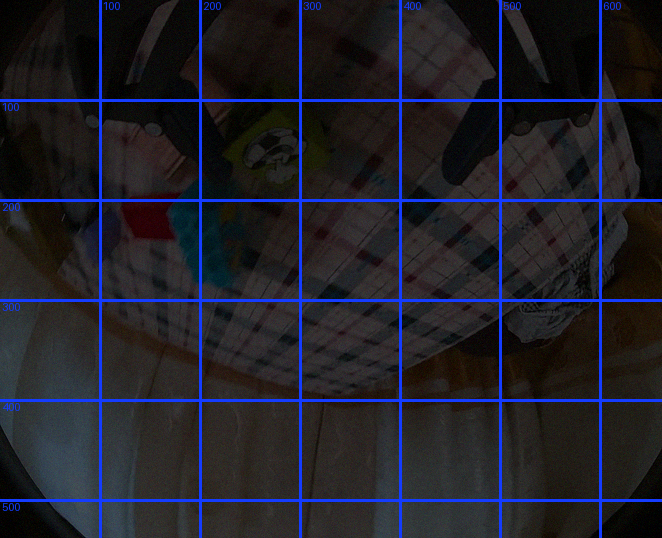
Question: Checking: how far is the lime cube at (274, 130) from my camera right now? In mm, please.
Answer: Around 85 mm

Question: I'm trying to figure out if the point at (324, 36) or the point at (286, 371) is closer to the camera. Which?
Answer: The point at (324, 36)

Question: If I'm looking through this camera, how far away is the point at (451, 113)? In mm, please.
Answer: Around 109 mm

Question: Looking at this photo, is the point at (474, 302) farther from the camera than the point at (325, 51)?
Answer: Yes

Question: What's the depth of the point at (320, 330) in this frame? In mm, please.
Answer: Around 267 mm

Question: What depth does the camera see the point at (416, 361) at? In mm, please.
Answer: Around 321 mm

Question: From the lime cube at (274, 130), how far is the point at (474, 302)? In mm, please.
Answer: Around 228 mm

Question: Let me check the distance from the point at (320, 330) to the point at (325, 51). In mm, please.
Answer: Around 251 mm

